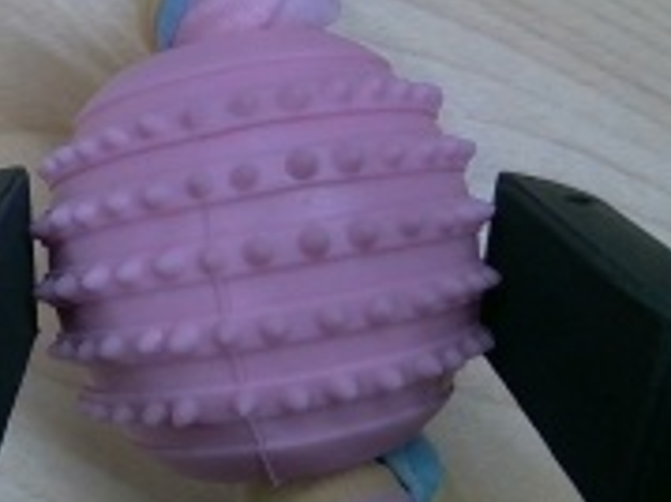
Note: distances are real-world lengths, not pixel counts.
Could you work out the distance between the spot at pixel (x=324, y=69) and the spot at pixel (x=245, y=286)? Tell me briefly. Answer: Estimated: 1 in.
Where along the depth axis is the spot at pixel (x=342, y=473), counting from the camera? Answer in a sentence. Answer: The spot at pixel (x=342, y=473) sits about 3 in away.
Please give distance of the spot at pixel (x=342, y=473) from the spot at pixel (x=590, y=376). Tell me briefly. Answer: 1 in or so.
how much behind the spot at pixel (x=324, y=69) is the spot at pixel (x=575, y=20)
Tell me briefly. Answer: About 3 in.
